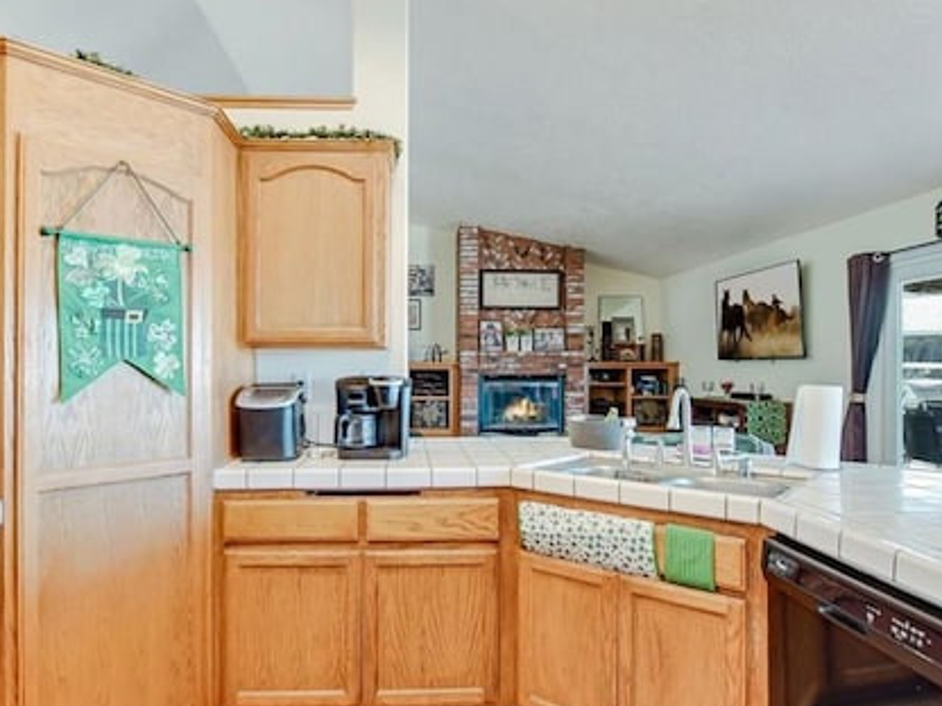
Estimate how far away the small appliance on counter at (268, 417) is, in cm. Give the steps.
Edge pixels: (268, 382), (268, 462)
Physical span ~ 28.5 cm
Span in the image = 462 - 382 = 80 px
Focal length ~ 630 px
Depth = focal length * physical span / span in the image = 630 * 28.5 / 80 = 224.4 cm
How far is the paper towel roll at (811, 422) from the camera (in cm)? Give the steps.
Edge pixels: (818, 384), (812, 470)
Physical span ~ 27.1 cm
Span in the image = sqrt((818 - 812)**2 + (470 - 384)**2) = 86 px
Depth = focal length * physical span / span in the image = 630 * 27.1 / 86 = 198.5 cm
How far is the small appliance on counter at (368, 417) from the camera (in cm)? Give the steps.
Edge pixels: (372, 375), (372, 459)
Physical span ~ 30.9 cm
Span in the image = 459 - 375 = 84 px
Depth = focal length * physical span / span in the image = 630 * 30.9 / 84 = 231.8 cm
